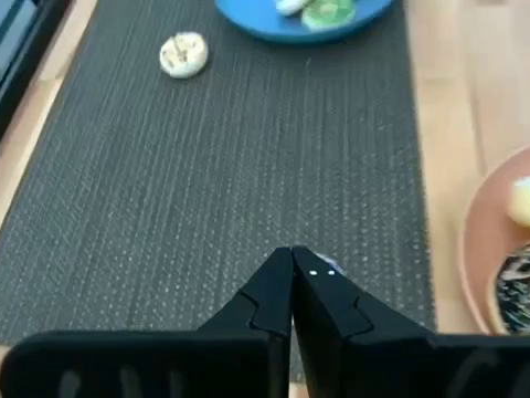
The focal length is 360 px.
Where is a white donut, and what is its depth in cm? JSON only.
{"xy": [183, 50], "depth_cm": 35.5}
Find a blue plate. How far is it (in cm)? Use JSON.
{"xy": [276, 28], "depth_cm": 34.6}
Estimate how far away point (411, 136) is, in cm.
29.3
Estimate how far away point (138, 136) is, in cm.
33.7
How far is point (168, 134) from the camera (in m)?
0.333
